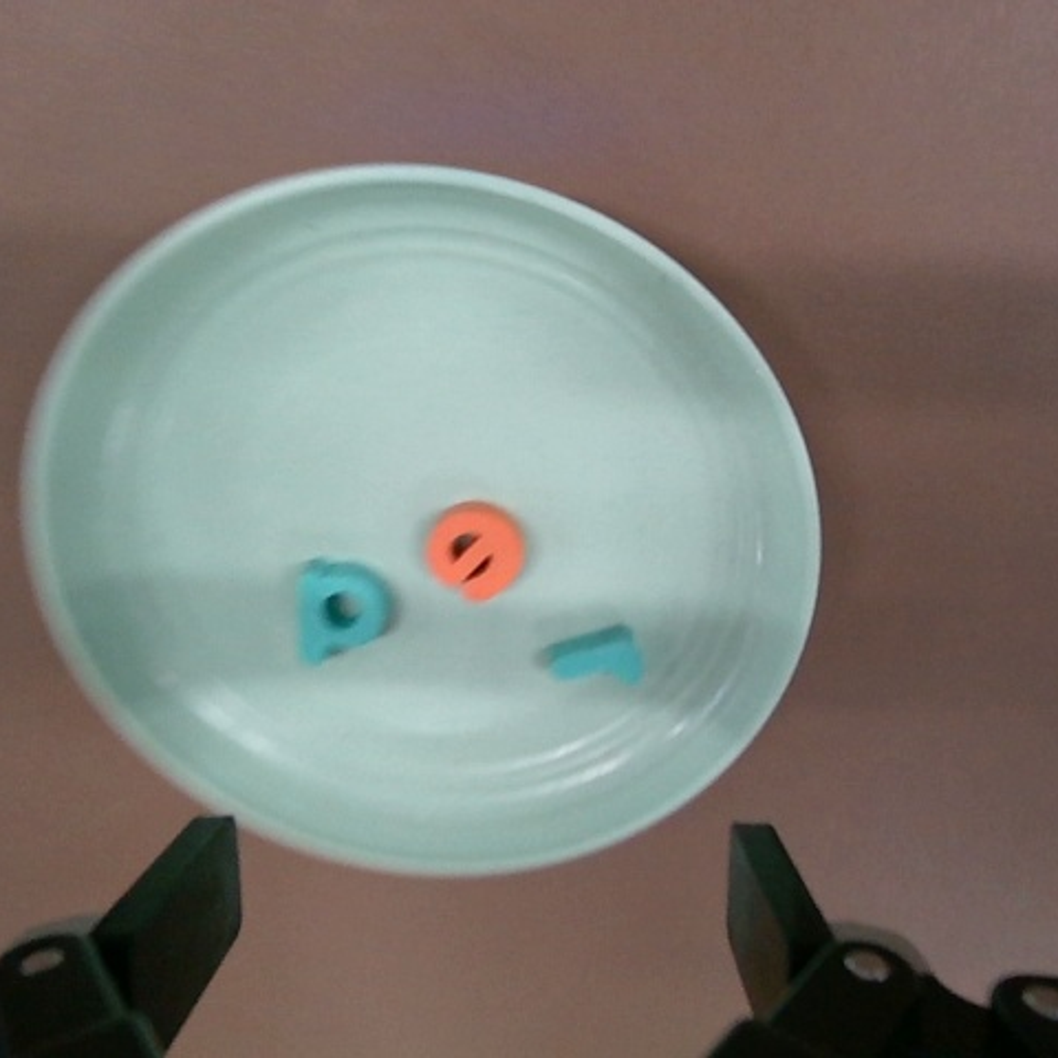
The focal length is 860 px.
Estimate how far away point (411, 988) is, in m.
0.32
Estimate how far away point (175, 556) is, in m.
0.23
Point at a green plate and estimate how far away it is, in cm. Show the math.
Pixel: (126, 422)
Endpoints: (38, 400), (802, 639)
Span in the image = sqrt((802 - 38)^2 + (639 - 400)^2) = 801 px
Actual span: about 19.7 cm
Depth = focal length * actual span / span in the image = 860 * 19.7 / 801 = 21.2 cm
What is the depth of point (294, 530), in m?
0.23
